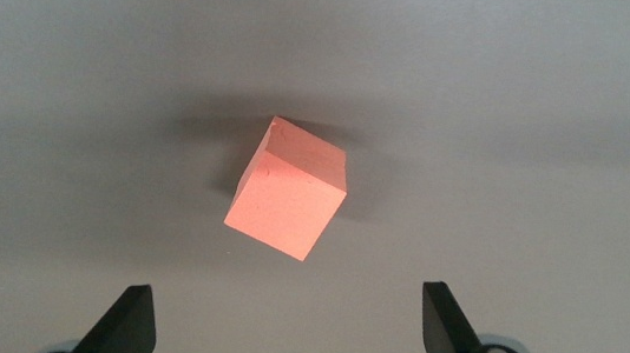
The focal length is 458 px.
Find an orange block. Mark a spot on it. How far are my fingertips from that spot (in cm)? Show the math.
Where the fingertips would meet: pixel (289, 291), depth ≈ 16.4 cm
Orange block: pixel (287, 191), depth ≈ 28.7 cm
Ahead = object depth − fingertip depth = 28.7 − 16.4 = 12.3 cm
Right of the fingertips ≈ -0.9 cm
Down from the fingertips ≈ -1.8 cm
Distance = √(ahead² + right² + down²) = √(12.3² + (-0.9)² + (-1.8)²) = 12.5 cm
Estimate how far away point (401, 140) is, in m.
0.336
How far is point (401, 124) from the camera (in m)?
0.332
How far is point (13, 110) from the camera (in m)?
0.340
